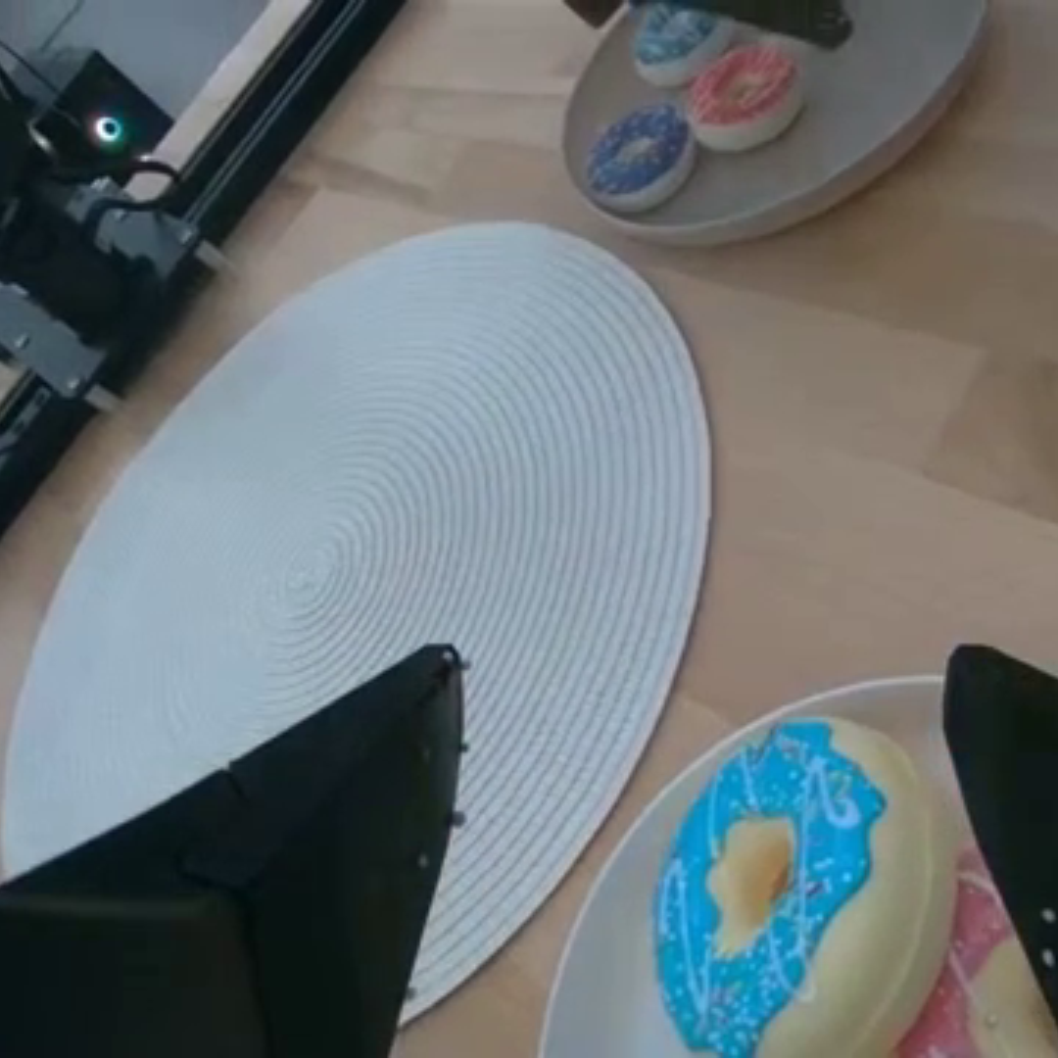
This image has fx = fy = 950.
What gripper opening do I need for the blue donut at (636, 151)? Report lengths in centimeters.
About 5 cm.
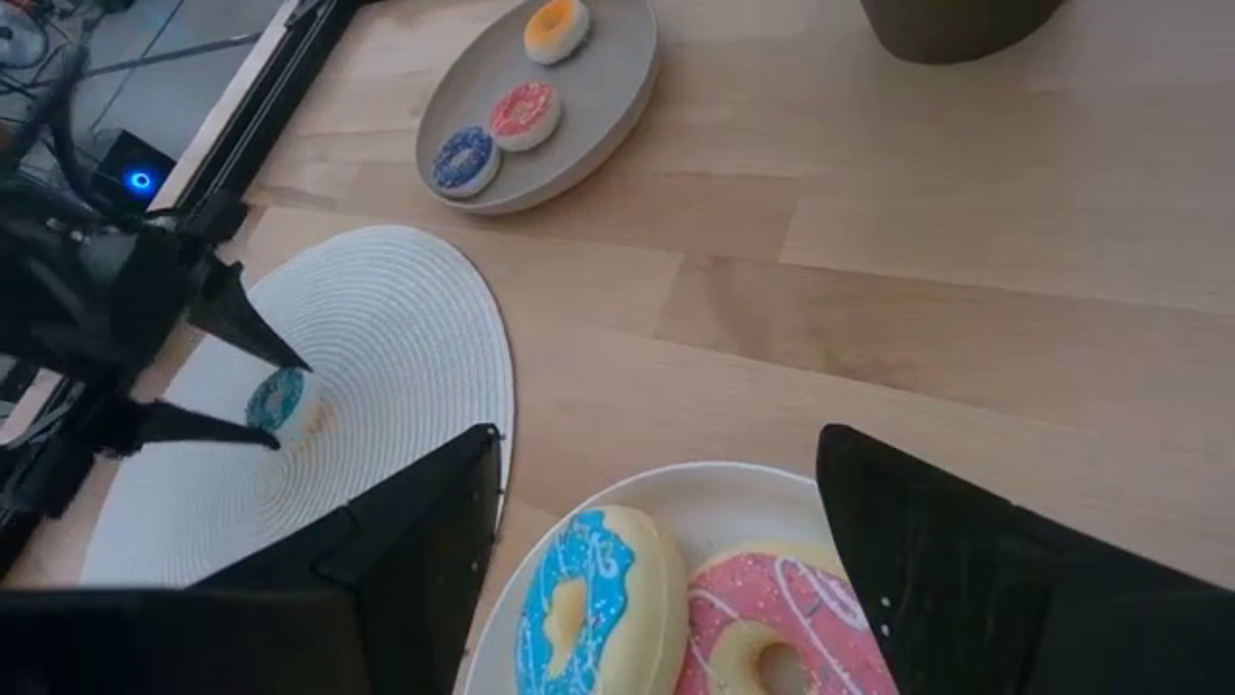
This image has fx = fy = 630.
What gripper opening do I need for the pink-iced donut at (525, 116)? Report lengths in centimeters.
About 5 cm.
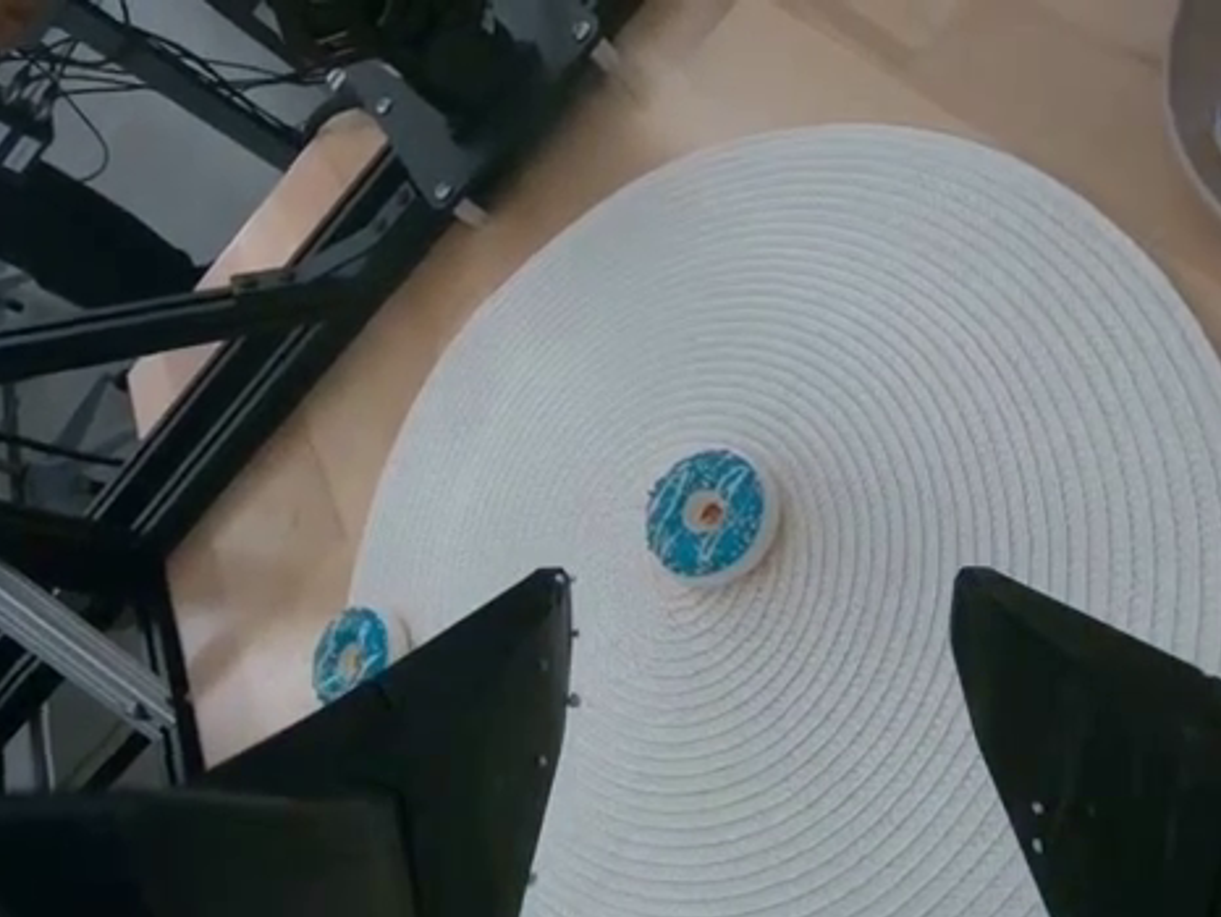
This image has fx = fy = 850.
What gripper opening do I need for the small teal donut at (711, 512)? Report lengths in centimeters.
About 5 cm.
